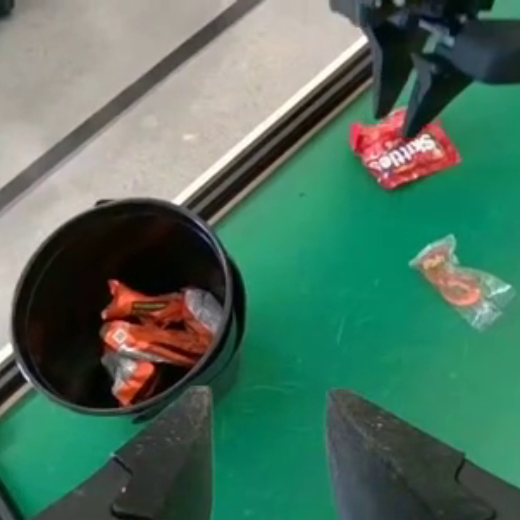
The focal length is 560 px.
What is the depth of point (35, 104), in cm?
181.8
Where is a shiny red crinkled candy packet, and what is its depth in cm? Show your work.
Location: (400, 160)
Edge pixels: (362, 160), (442, 130)
Apparent size = sqrt((442 - 362)**2 + (160 - 130)**2) = 85 px
Physical size ~ 7.5 cm
Depth = focal length * physical size / apparent size = 560 * 7.5 / 85 = 49.4 cm
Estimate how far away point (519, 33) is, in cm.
33.1
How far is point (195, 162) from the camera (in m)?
1.569
